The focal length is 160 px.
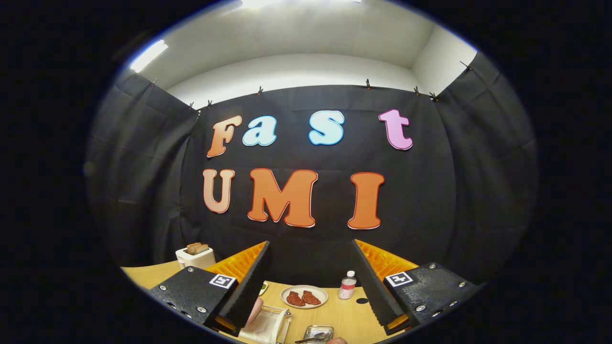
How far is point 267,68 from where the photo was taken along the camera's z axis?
1.098 m

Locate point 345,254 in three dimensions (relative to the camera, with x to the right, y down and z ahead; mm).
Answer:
(156, 401, 623)

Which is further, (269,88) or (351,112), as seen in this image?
(269,88)

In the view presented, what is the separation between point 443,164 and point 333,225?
0.703m

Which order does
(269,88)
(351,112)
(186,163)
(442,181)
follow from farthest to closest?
(269,88) > (186,163) > (351,112) > (442,181)

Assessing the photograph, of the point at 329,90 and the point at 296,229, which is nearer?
the point at 296,229

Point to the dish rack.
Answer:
[270, 326]

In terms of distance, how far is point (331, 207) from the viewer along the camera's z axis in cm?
68.1

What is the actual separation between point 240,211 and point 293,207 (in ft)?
0.997

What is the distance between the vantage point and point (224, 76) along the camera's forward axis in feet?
3.851

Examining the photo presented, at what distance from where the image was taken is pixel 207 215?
2.647 feet

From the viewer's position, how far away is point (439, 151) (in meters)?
0.642

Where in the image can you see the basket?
(320, 333)

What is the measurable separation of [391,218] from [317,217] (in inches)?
13.37

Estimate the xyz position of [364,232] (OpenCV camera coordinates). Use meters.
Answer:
(0.238, 0.277, 0.632)

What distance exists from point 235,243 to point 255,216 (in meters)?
0.239

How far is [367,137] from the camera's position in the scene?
73.3 cm

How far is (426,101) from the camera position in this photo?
28.30 inches

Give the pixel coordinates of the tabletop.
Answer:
[344, 317]

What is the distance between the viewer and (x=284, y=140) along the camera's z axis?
808 millimetres
